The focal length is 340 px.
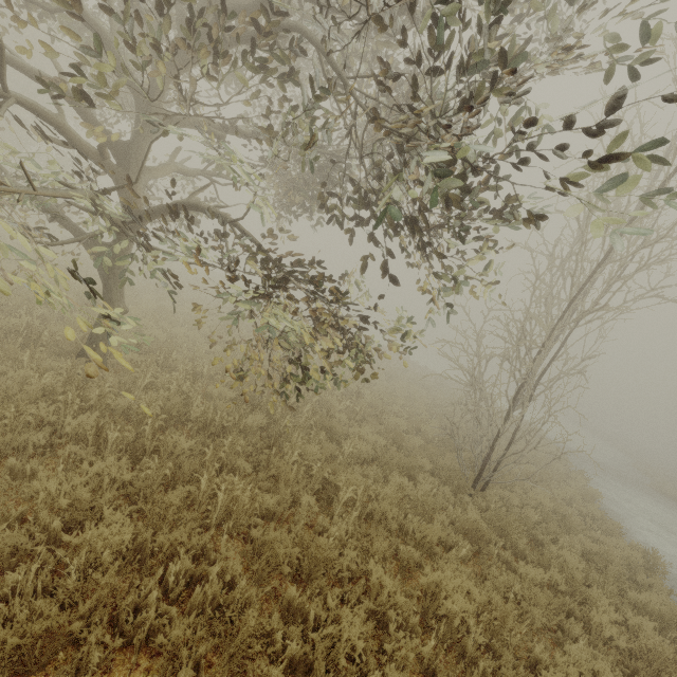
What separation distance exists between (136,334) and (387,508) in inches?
193

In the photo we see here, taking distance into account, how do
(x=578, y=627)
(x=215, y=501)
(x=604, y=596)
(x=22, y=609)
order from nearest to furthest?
1. (x=22, y=609)
2. (x=215, y=501)
3. (x=578, y=627)
4. (x=604, y=596)

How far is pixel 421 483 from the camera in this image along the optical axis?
27.3 feet

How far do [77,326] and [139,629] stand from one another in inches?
298

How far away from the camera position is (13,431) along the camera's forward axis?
444 cm

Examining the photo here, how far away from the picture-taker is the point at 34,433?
454 centimetres

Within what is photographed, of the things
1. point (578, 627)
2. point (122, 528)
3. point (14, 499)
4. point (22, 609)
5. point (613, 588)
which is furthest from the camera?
point (613, 588)

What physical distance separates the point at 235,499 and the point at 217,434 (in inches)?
81.0

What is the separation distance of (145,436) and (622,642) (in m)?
8.18

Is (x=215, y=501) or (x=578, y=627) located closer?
(x=215, y=501)

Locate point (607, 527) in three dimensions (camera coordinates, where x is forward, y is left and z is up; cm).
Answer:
(1138, -905, -635)

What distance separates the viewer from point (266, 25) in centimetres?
382

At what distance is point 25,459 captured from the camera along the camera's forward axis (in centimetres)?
418

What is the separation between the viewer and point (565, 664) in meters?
4.70

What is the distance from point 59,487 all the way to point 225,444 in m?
2.42

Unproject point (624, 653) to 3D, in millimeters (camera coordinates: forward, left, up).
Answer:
(5262, -4448, -4892)

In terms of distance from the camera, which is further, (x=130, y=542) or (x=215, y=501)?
(x=215, y=501)

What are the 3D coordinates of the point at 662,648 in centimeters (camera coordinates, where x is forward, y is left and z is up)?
(516, -494, -473)

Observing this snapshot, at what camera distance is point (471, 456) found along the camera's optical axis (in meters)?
11.2

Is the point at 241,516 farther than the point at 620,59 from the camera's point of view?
Yes

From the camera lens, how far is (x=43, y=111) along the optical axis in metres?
4.82

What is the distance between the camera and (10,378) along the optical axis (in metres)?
5.39
